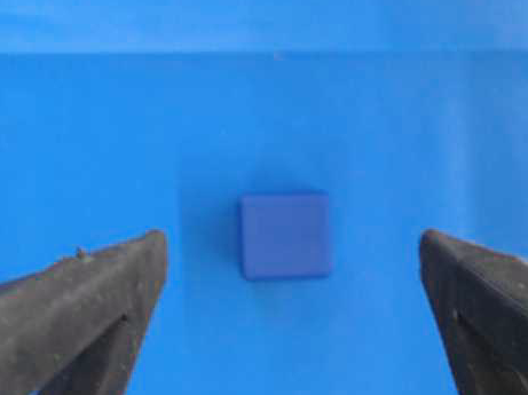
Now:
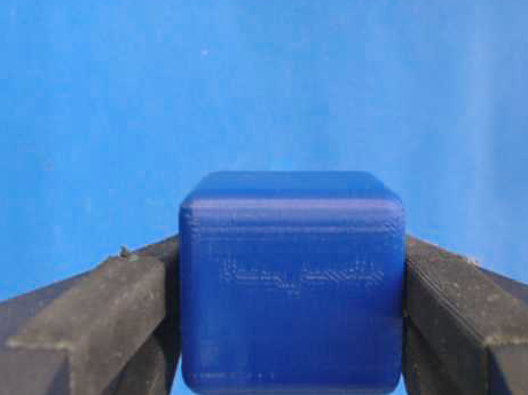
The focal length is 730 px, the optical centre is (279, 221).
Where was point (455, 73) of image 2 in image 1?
[437, 140]
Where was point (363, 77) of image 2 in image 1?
[358, 148]
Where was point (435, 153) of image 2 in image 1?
[424, 209]
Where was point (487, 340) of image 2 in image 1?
on the gripper
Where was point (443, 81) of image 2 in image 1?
[427, 147]
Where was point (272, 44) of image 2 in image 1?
[279, 125]
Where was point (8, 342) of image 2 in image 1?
on the gripper
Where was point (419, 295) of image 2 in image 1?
on the gripper
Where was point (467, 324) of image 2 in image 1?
on the gripper
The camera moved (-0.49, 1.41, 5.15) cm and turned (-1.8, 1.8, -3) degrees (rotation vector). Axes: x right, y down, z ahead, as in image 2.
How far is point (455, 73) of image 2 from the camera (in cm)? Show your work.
Same point in image 1: (437, 140)
Lens distortion: small
With the camera's turn undone = (437, 140) rotated by (1.8, -1.8, 3) degrees = (418, 125)
Parallax in y = 125 - 73 = 52 px
Pixels from centre = 125 - 221 = -96 px
Depth = (focal length * move down - pixels from centre * move ahead) / parallax = (730 * 1.41 - (-96) * 5.15) / 52 = (1029.3 - (-494.4)) / 52 = 1523.7 / 52 = 29.3 cm
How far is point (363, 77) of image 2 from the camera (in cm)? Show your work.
Same point in image 1: (358, 148)
Lens distortion: small
With the camera's turn undone = (358, 148) rotated by (1.8, -1.8, 3) degrees = (339, 129)
Parallax in y = 129 - 77 = 52 px
Pixels from centre = 129 - 221 = -92 px
Depth = (focal length * move down - pixels from centre * move ahead) / parallax = (730 * 1.41 - (-92) * 5.15) / 52 = (1029.3 - (-473.8)) / 52 = 1503.1 / 52 = 28.9 cm
